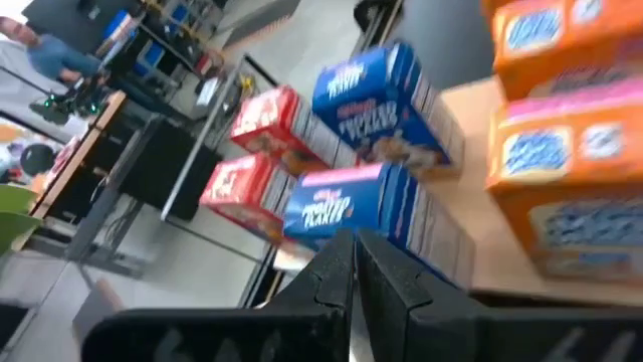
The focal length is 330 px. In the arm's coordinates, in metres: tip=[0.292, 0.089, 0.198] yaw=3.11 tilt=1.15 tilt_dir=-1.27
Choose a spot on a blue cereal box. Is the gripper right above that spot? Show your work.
Blue cereal box: at (369, 196)
Spot straight below the gripper: (398, 275)
Offset right in the picture ≈ -0.009 m
Offset up in the picture ≈ 0.044 m
Picture right, in the arm's axes = (cos(yaw), sin(yaw)) = (cos(3.11), sin(3.11)) = (-1.000, 0.032)
Picture up, in the arm's axes = (-sin(yaw), cos(yaw)) = (-0.032, -1.000)
Move = offset right * picture right + offset up * picture up = -0.009 * (-1.000, 0.032) + 0.044 * (-0.032, -1.000) = (0.008, -0.044) m
New position = tip + move = (0.292, 0.089) + (0.008, -0.044) = (0.300, 0.045) m
Length of the move = sqrt(0.008^2 + (-0.044)^2) = 0.045 m
Lined up (within 0.02 m)? 0.045 >= 0.02, so no
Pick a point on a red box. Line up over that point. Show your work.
Red box: at (246, 192)
Spot straight below the gripper: (398, 275)
Offset right in the picture ≈ -0.113 m
Offset up in the picture ≈ 0.097 m
Picture right, in the arm's axes = (cos(yaw), sin(yaw)) = (cos(3.11), sin(3.11)) = (-1.000, 0.032)
Picture up, in the arm's axes = (-sin(yaw), cos(yaw)) = (-0.032, -1.000)
Move = offset right * picture right + offset up * picture up = -0.113 * (-1.000, 0.032) + 0.097 * (-0.032, -1.000) = (0.110, -0.101) m
New position = tip + move = (0.292, 0.089) + (0.110, -0.101) = (0.402, -0.012) m
Length of the move = sqrt(0.110^2 + (-0.101)^2) = 0.149 m
Lined up to begin with (within 0.02 m)? 0.149 >= 0.02, so no
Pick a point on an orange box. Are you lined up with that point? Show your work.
Orange box: at (566, 175)
Spot straight below the gripper: (398, 275)
Offset right in the picture ≈ 0.066 m
Offset up in the picture ≈ 0.020 m
Picture right, in the arm's axes = (cos(yaw), sin(yaw)) = (cos(3.11), sin(3.11)) = (-1.000, 0.032)
Picture up, in the arm's axes = (-sin(yaw), cos(yaw)) = (-0.032, -1.000)
Move = offset right * picture right + offset up * picture up = 0.066 * (-1.000, 0.032) + 0.020 * (-0.032, -1.000) = (-0.067, -0.018) m
New position = tip + move = (0.292, 0.089) + (-0.067, -0.018) = (0.225, 0.071) m
Length of the move = sqrt((-0.067)^2 + (-0.018)^2) = 0.069 m
Lined up (within 0.02 m)? 0.069 >= 0.02, so no
